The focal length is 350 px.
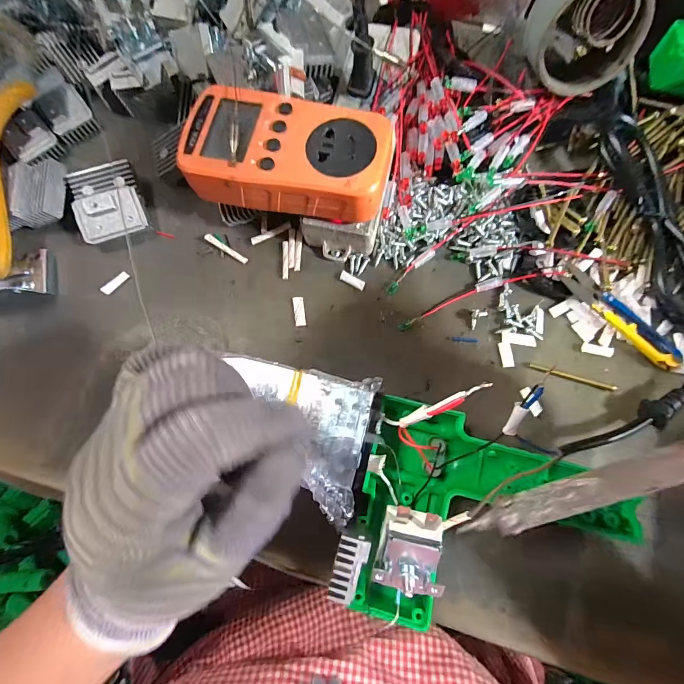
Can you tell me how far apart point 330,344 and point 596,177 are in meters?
0.24

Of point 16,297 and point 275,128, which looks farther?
point 16,297

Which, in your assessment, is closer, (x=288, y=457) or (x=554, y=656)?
(x=288, y=457)

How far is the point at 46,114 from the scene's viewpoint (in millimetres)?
279

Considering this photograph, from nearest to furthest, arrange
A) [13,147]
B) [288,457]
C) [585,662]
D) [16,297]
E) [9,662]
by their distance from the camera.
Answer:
[288,457]
[9,662]
[585,662]
[16,297]
[13,147]

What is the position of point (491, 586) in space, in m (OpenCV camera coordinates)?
(0.092, 0.150, 0.213)

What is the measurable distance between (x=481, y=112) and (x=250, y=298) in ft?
0.72

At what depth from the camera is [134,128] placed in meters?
0.30

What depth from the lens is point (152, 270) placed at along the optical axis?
0.854 feet

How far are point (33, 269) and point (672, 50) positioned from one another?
0.51 metres

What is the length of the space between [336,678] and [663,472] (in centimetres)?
18.0

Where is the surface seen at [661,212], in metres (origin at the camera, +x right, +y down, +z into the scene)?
(0.227, -0.092, 0.246)

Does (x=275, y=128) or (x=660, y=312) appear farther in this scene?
(x=660, y=312)

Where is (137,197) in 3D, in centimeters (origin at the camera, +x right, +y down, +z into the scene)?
(-15.4, -10.9, 26.1)

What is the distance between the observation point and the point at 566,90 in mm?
260

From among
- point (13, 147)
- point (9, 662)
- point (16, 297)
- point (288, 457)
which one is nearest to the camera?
point (288, 457)

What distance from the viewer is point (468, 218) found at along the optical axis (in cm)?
26.1

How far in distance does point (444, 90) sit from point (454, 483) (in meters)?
0.28

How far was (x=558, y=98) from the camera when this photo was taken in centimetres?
26.5

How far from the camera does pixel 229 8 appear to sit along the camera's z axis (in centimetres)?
27.4

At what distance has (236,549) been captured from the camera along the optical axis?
0.13 m

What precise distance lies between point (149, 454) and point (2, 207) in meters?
0.26

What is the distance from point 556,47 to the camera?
292 millimetres
